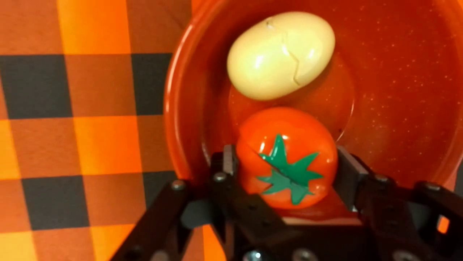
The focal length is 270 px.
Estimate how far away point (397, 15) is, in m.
0.14
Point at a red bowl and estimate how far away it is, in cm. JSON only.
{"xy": [402, 90], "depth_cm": 16.1}
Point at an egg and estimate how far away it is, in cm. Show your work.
Pixel: (280, 56)
Edge pixels: (230, 80), (331, 28)
Size in pixels = sqrt((331 - 230)**2 + (80 - 28)**2) = 114 px
Real size ~ 6.1 cm
Distance from the camera = focal length * real size / size in pixels = 270 * 6.1 / 114 = 14.4 cm
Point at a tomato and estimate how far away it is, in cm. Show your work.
Pixel: (289, 126)
Edge pixels: (287, 107), (287, 209)
Size in pixels = 209 - 107 = 102 px
Real size ~ 5.6 cm
Distance from the camera = focal length * real size / size in pixels = 270 * 5.6 / 102 = 14.8 cm
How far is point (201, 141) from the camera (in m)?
0.17
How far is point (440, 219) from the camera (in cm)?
11.2
